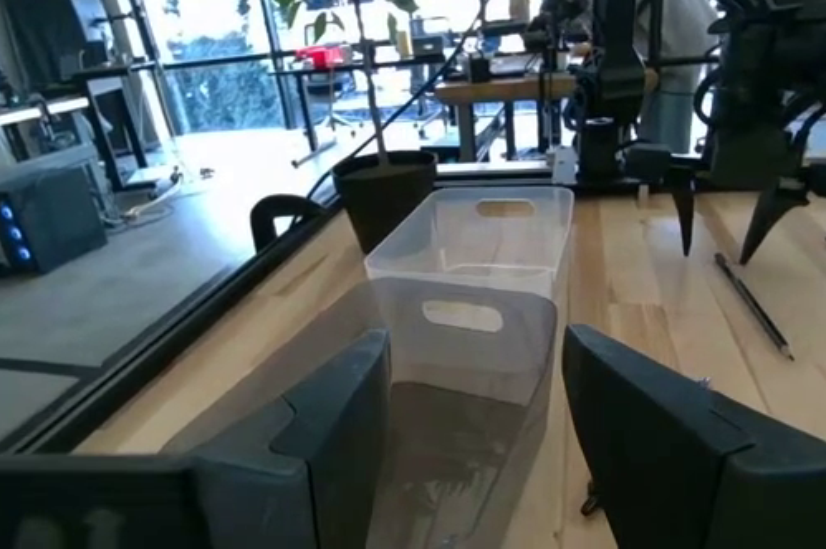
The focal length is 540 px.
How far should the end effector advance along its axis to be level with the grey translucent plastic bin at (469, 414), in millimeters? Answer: 203 millimeters more.
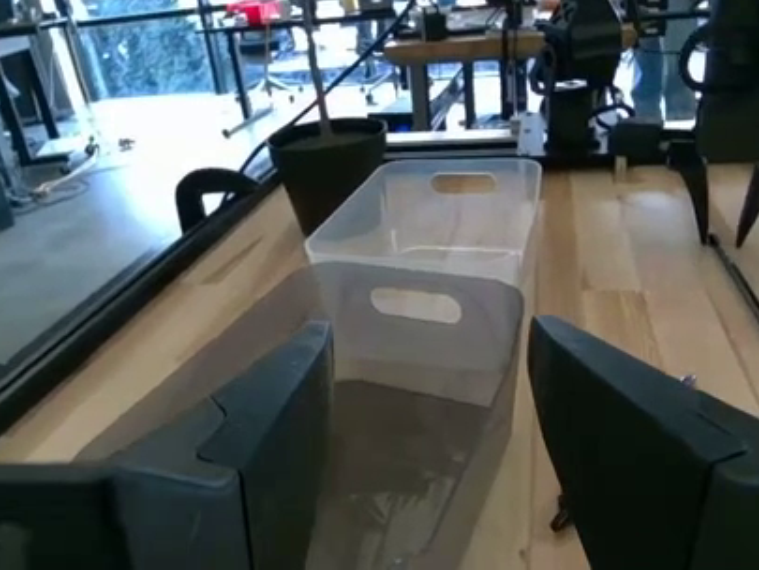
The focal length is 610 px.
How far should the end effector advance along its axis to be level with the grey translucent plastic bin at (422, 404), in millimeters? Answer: 215 millimeters more.
